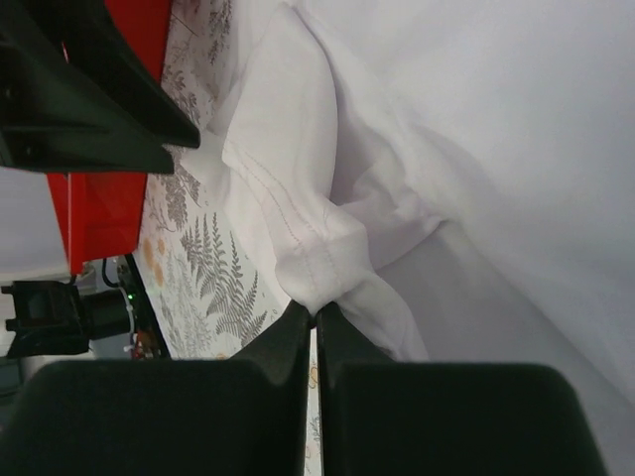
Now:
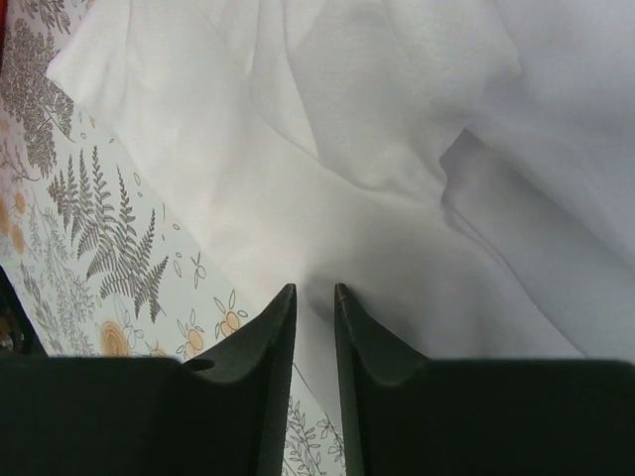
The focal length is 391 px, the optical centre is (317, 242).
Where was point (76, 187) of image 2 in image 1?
[201, 242]
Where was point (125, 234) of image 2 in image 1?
[235, 286]
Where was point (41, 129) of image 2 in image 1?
[177, 193]
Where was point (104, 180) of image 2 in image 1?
[221, 241]
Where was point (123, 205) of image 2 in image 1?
[234, 263]
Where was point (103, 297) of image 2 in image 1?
[218, 333]
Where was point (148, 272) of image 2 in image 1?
[251, 320]
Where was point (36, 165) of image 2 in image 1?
[173, 219]
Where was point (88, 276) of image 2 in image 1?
[207, 314]
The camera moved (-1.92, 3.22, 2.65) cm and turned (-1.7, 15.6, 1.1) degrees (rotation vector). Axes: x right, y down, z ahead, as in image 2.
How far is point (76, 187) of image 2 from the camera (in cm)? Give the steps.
In image 1: (201, 242)
Lens distortion: small
With the camera's turn undone = (201, 242) rotated by (1.7, -15.6, -1.1) degrees = (71, 233)
Disparity in y = 233 − 187 = 46 px
Pixels from centre = 233 − 242 = -9 px
Depth = (focal length × move down − pixels from centre × move ahead) ÷ disparity = (391 × 3.22 − (-9) × 2.65) ÷ 46 = (1259.02 − (-23.85)) ÷ 46 = 1282.87 ÷ 46 = 27.9 cm
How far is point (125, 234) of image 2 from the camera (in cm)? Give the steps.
In image 1: (235, 286)
Lens distortion: small
With the camera's turn undone = (235, 286) rotated by (1.7, -15.6, -1.1) degrees = (115, 281)
Disparity in y = 281 − 234 = 47 px
Pixels from centre = 281 − 242 = 39 px
Depth = (focal length × move down − pixels from centre × move ahead) ÷ disparity = (391 × 3.22 − 39 × 2.65) ÷ 47 = (1259.02 − 103.35) ÷ 47 = 1155.67 ÷ 47 = 24.6 cm
